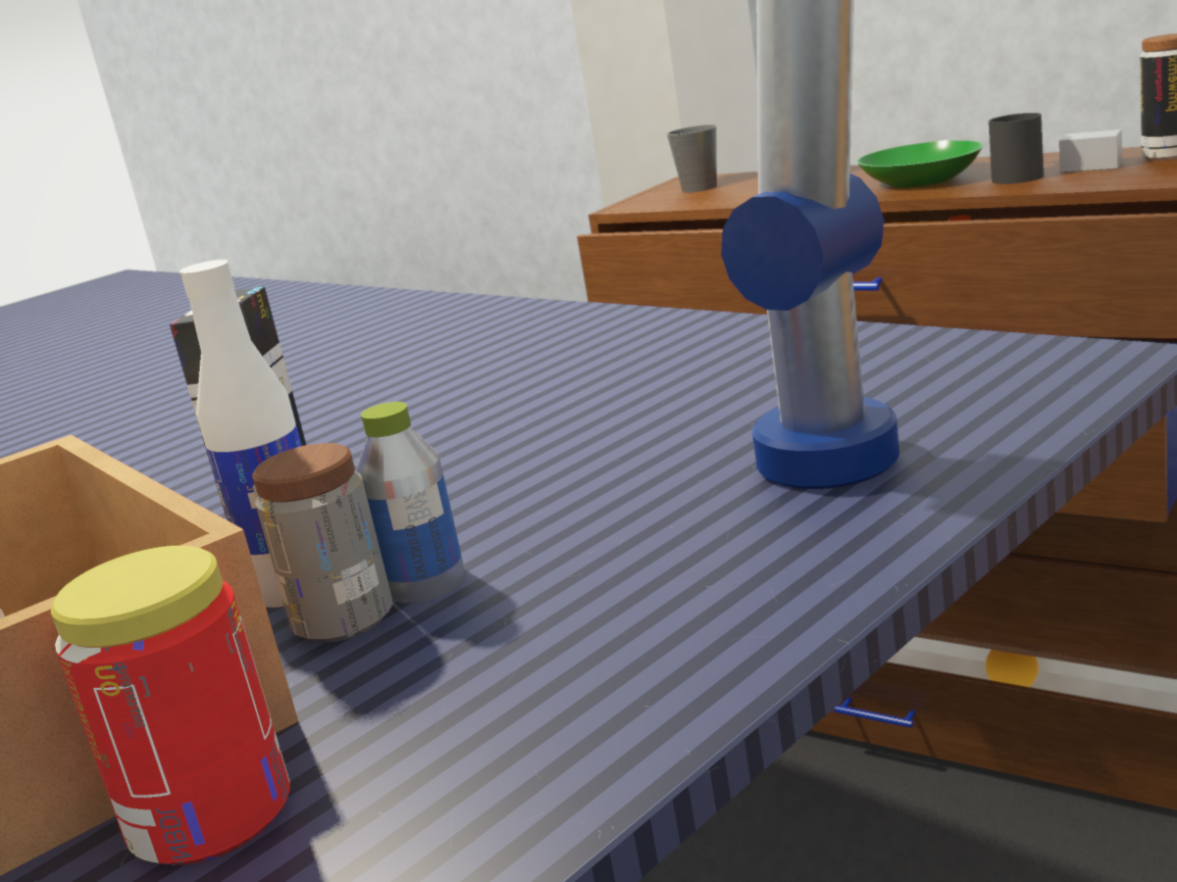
Compute the depth of the jar at x=322, y=542 in camera coordinates. (in cm) Reply in plain English.
75.7 centimetres, roughly.
Guess how far the bottle at x=237, y=408 is from the lens. (in cm) Reply in plain English.
Its depth is about 80.0 centimetres.
distance camera point x=66, y=665
(in cm) Reply in plain English.
56.5 centimetres or so.
